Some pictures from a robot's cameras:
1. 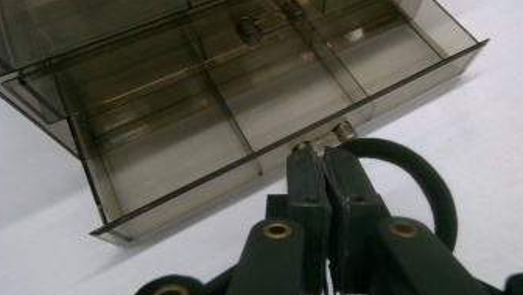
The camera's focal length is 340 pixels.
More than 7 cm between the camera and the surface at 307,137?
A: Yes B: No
A
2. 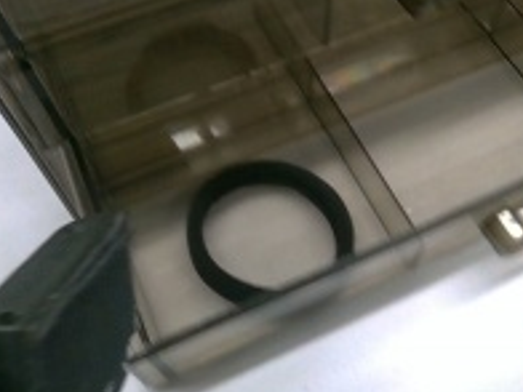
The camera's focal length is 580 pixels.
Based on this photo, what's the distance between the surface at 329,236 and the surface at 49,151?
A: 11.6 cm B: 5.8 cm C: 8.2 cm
C
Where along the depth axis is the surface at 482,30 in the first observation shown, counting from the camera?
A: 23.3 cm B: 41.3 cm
A
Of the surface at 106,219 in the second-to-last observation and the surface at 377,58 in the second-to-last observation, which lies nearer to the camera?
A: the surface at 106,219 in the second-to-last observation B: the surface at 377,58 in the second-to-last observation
A
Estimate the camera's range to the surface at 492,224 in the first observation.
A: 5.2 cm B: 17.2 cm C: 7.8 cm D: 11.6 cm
B
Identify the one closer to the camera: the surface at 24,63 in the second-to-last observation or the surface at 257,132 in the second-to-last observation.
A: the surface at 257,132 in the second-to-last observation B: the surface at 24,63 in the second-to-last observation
B
